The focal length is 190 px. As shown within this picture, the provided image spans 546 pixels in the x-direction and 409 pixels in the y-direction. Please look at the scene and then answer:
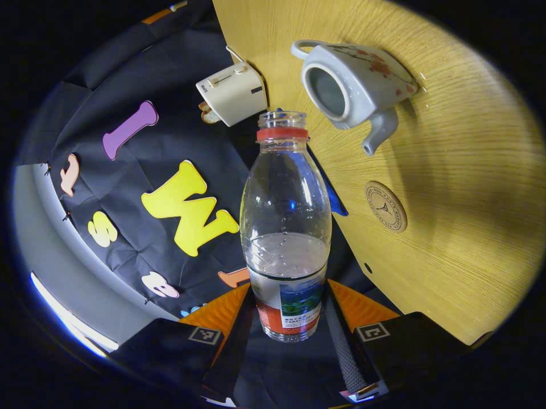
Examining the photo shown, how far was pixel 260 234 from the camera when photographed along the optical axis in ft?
0.316

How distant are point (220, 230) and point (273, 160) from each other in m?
0.608

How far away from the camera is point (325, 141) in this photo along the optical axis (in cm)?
32.5

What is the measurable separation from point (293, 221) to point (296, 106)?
0.354 meters

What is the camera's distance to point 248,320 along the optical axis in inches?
3.85

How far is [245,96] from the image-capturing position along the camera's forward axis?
0.365 m

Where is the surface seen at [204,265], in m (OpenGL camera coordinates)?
(-0.308, -0.301, -0.720)

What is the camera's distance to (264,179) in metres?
0.095

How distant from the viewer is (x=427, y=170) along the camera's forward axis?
0.392ft

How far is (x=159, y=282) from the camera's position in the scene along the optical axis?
0.760m

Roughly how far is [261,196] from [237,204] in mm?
540

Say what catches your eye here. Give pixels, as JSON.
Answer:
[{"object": "tilted water bottle", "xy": [286, 227]}]

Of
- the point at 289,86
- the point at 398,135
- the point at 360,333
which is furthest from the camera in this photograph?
the point at 289,86

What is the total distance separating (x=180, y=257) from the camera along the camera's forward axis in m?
0.713

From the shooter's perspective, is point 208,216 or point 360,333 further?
point 208,216

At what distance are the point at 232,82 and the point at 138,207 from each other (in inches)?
26.63

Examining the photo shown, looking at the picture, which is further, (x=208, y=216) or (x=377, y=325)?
(x=208, y=216)

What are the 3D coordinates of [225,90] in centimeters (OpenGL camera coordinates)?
(-11.7, 29.8, -33.0)
